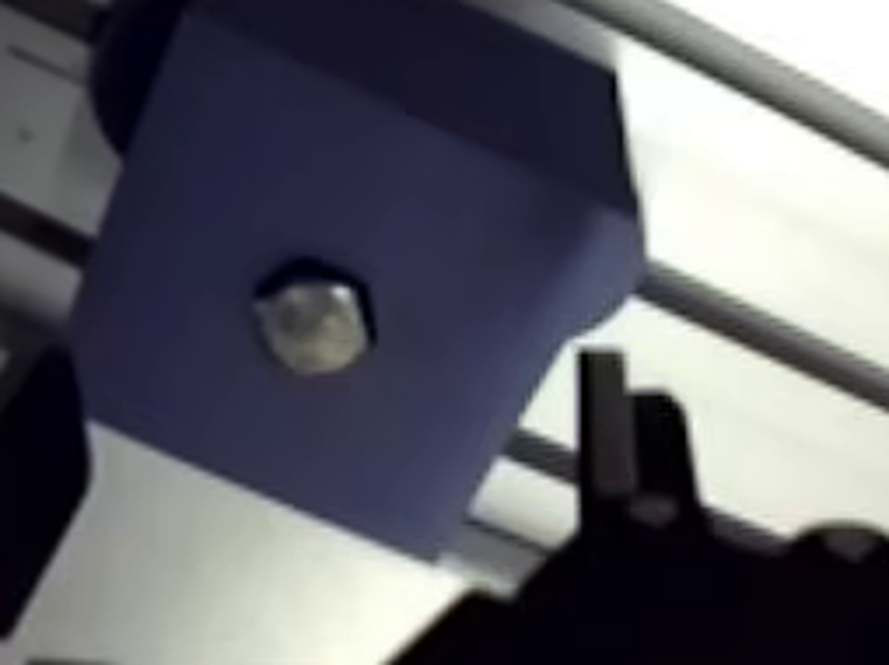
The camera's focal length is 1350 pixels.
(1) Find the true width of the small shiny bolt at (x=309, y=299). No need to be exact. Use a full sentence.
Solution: The span of the small shiny bolt at (x=309, y=299) from edge to edge is 2 cm.
